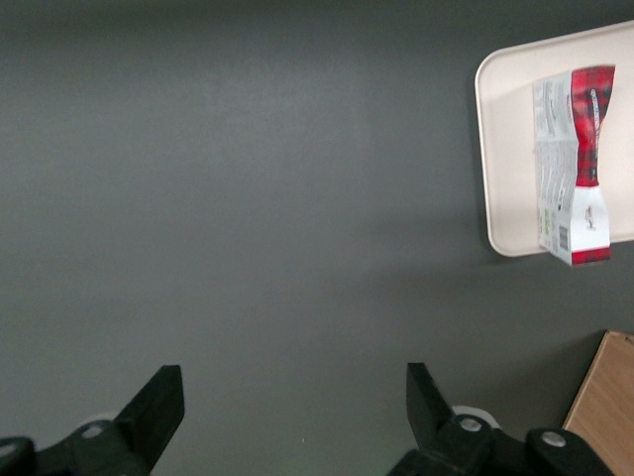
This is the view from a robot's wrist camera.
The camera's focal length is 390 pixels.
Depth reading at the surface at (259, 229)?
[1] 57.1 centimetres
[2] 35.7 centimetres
[1]
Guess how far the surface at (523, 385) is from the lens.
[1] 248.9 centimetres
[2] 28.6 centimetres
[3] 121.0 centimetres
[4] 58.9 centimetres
[4]
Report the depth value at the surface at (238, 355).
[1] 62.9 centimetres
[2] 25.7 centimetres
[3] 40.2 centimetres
[1]
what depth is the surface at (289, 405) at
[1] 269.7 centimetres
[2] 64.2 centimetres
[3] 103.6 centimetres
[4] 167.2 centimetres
[2]
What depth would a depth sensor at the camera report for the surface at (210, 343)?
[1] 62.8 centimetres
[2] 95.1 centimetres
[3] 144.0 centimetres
[1]
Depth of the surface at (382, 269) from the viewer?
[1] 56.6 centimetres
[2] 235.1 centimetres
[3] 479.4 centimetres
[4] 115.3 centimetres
[1]
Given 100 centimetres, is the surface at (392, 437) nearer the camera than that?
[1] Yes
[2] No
[1]
